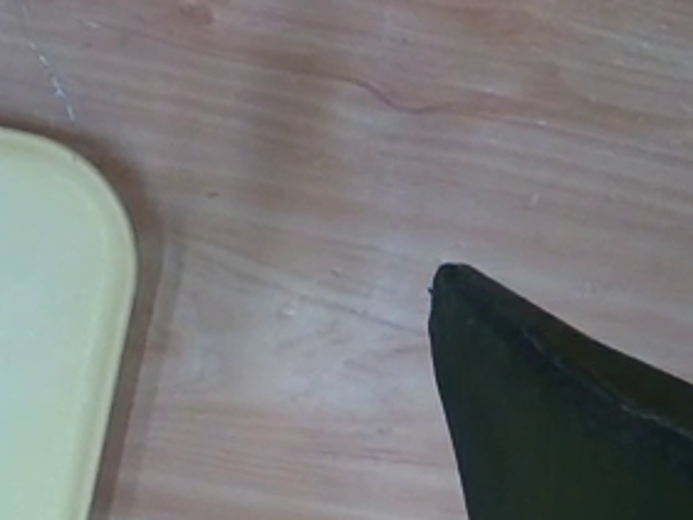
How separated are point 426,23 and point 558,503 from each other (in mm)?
175

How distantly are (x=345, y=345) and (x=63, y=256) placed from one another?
0.266ft

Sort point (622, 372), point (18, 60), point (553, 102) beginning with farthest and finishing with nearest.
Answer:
point (553, 102), point (18, 60), point (622, 372)

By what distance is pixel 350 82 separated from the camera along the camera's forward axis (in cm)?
25.9

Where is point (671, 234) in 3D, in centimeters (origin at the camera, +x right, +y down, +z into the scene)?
(8.7, -0.8, 27.8)

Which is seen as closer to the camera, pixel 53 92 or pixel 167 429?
pixel 53 92

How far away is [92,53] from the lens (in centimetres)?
24.8

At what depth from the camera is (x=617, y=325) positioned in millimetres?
281

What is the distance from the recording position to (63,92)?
0.250 meters

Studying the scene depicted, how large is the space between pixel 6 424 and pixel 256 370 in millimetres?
71

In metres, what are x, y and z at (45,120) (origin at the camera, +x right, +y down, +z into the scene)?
(-0.081, -0.038, 0.251)

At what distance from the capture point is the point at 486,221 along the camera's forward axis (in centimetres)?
27.1

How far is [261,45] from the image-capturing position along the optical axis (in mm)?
254

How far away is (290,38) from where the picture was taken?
255mm

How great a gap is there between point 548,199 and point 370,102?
5.5 cm

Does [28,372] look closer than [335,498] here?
Yes

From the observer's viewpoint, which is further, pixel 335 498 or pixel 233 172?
pixel 335 498

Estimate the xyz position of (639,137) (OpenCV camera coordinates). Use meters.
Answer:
(0.078, -0.034, 0.272)

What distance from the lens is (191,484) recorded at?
273mm

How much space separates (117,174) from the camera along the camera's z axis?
25.5 cm

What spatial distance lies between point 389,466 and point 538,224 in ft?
0.258

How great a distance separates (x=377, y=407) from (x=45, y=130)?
119 millimetres

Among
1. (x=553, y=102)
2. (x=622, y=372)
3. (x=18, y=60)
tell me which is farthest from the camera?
(x=553, y=102)
